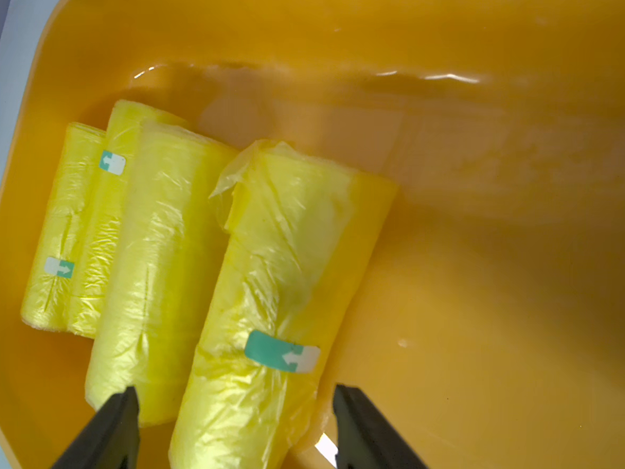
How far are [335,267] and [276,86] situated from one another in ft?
0.37

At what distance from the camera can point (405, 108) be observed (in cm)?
17.1

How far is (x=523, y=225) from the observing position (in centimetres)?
15.3

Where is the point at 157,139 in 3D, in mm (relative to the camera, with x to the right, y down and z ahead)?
(-73, -42, 154)

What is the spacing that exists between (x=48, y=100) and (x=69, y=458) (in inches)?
9.18

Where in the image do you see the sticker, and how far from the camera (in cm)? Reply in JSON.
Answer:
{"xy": [279, 355], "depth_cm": 13.3}

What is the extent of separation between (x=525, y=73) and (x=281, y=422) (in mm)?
153

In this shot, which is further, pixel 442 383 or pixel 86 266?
pixel 86 266

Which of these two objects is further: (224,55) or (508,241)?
(224,55)

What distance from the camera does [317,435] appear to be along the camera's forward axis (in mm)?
177

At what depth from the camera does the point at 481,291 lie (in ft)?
0.51

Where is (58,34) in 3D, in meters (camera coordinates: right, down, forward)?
(-0.165, -0.122, 0.195)

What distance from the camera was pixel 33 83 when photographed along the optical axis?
0.20m

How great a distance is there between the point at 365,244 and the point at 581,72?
92 millimetres

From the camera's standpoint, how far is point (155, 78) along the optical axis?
23.6 cm

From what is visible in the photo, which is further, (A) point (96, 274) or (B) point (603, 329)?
(A) point (96, 274)

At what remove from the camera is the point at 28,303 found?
0.668 feet

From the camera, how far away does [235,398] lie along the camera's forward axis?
5.30 inches

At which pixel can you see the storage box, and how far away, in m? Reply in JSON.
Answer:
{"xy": [527, 308], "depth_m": 0.151}
